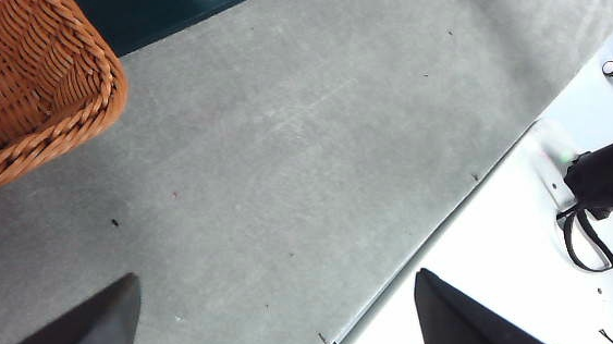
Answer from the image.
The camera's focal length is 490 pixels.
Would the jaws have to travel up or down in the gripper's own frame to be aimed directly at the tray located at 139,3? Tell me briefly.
Go up.

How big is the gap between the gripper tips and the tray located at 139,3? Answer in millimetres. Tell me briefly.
Estimated at 307 mm.

